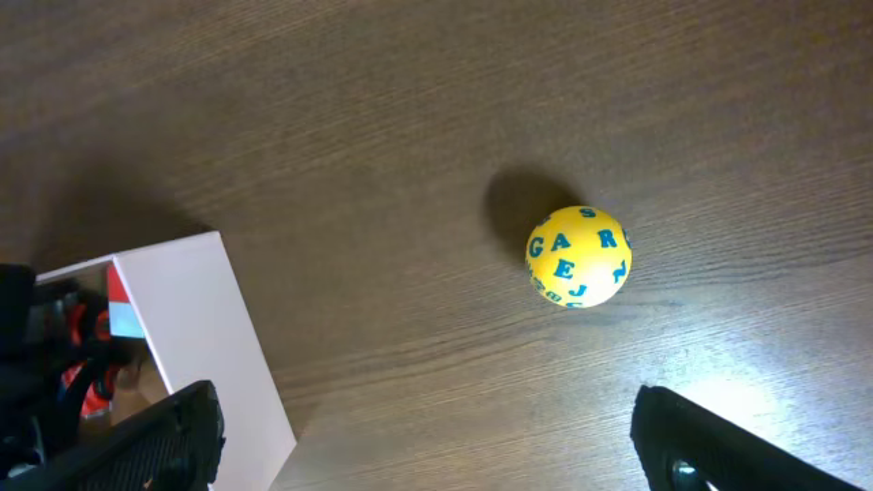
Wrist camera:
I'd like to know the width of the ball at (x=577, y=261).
~6.2cm
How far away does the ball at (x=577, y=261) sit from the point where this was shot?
~26.1cm
